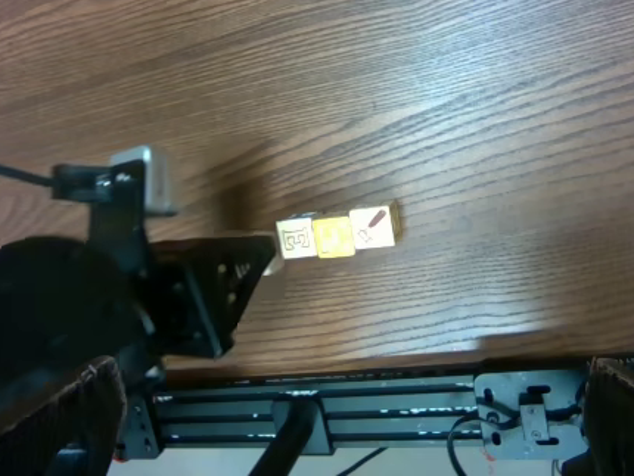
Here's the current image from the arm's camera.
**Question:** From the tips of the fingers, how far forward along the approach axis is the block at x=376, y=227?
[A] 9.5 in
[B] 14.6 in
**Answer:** [A]

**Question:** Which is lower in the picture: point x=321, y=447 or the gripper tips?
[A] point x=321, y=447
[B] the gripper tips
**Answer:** [A]

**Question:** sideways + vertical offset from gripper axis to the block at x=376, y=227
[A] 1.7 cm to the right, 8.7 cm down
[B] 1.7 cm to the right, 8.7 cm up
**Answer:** [A]

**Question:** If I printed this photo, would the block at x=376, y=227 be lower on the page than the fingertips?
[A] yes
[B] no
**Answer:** [B]

